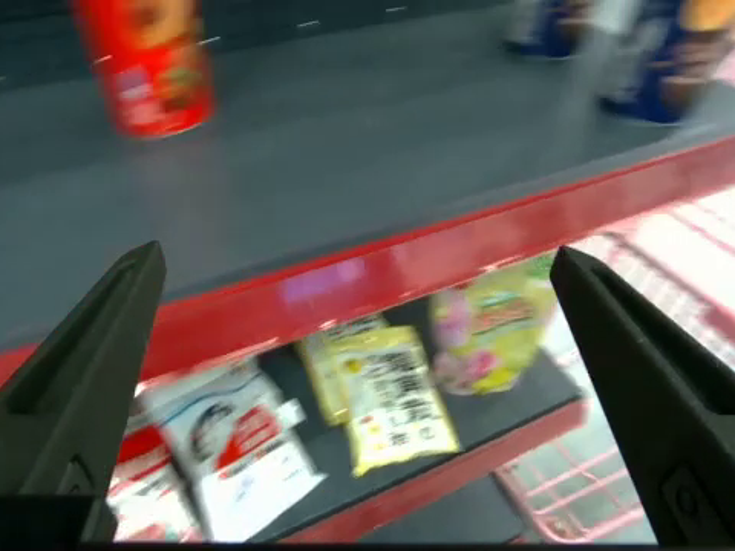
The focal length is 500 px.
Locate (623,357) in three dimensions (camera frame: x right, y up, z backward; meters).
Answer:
(0.050, -0.016, -0.104)

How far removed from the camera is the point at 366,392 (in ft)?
2.122

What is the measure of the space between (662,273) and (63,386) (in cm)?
63.2

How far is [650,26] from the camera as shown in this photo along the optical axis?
0.353 m

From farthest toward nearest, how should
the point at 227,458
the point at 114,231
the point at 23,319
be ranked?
the point at 227,458
the point at 114,231
the point at 23,319

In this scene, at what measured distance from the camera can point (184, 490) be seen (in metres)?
0.548

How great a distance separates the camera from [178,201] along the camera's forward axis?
11.72 inches

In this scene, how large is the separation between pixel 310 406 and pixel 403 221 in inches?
16.85

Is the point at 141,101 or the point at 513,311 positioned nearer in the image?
the point at 141,101

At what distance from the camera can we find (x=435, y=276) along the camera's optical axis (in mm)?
303

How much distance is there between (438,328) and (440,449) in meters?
0.148

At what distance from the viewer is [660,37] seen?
0.348 metres

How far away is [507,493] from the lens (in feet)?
3.254

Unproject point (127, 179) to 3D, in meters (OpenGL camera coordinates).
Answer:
(-0.156, 0.062, -0.313)

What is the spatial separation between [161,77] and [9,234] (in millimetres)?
138

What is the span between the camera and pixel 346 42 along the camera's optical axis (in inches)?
19.21

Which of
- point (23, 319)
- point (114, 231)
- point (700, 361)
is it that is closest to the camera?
point (700, 361)

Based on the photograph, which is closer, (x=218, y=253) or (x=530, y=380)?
(x=218, y=253)

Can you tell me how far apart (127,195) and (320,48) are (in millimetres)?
261

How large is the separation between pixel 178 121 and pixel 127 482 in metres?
0.404

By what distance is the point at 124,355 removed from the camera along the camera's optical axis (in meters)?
0.097

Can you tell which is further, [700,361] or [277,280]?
[277,280]

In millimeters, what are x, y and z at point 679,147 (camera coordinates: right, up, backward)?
(209, 86, -358)
